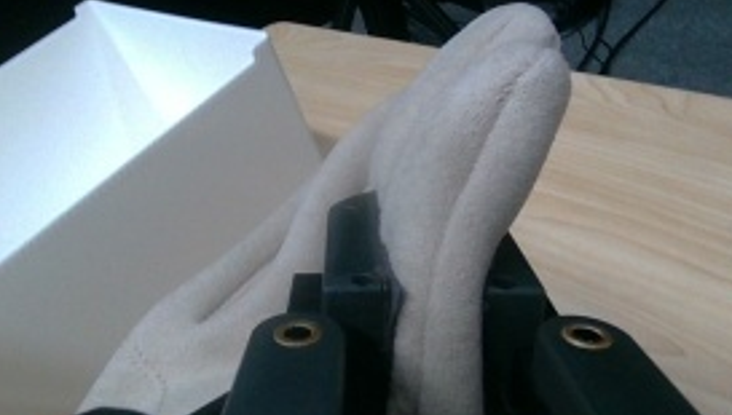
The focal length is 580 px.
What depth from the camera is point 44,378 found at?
251mm

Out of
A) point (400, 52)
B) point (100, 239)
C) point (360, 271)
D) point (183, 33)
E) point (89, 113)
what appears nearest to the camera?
point (360, 271)

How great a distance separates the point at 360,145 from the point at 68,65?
1.212ft

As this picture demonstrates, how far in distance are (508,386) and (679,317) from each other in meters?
0.242

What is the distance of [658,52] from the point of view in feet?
4.623

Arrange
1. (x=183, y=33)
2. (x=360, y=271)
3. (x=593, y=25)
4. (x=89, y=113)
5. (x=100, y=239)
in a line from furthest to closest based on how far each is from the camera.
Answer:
(x=593, y=25) → (x=89, y=113) → (x=183, y=33) → (x=100, y=239) → (x=360, y=271)

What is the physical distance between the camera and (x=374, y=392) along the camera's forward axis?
3.15 inches

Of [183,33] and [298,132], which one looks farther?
[183,33]

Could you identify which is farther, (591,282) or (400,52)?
(400,52)

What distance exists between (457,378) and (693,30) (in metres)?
1.624

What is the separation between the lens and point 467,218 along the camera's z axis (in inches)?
3.28

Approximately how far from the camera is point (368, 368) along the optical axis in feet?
0.261

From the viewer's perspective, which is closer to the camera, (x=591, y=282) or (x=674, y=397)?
(x=674, y=397)

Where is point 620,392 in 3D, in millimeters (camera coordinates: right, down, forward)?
(27, 20, 62)

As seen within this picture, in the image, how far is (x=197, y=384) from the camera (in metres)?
0.127

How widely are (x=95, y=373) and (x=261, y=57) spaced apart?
17.0cm

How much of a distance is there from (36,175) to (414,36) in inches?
53.87

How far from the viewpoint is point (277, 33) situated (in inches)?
24.91

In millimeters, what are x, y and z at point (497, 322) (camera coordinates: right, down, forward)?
(18, 16, 79)

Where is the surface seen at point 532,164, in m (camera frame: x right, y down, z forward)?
(0.024, -0.006, 0.085)

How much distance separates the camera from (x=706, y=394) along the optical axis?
25.4 centimetres

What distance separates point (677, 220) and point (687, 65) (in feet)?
3.975

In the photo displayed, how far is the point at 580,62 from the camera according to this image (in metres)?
1.453
